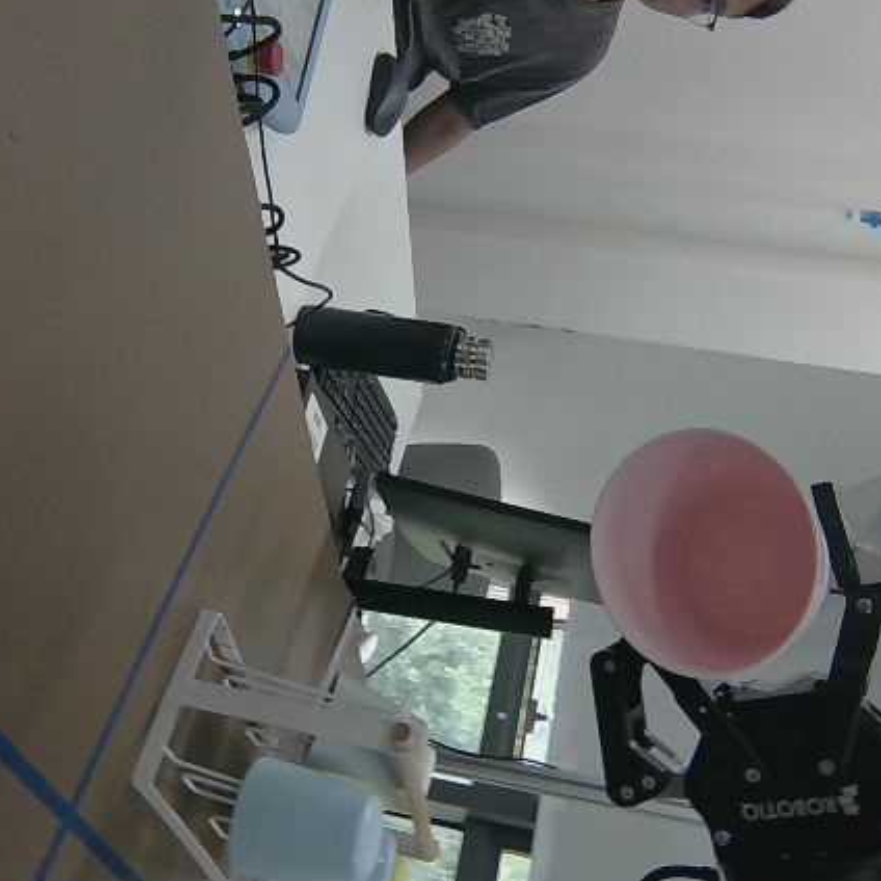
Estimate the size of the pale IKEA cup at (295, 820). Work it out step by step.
Real span ≈ 9.7 cm
Edges: (233, 814), (382, 829)
Apparent span = √((382 − 233)² + (829 − 814)²) = 150 px
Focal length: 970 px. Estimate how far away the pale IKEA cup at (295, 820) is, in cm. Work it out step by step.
Depth = focal length × real span / apparent span = 970 × 9.7 / 150 = 62.7 cm
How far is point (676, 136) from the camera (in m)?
2.683
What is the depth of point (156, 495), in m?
0.608
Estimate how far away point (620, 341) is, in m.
2.389
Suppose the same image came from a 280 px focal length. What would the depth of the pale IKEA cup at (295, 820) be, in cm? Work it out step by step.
Depth = focal length × real span / apparent span = 280 × 9.7 / 150 = 18.1 cm
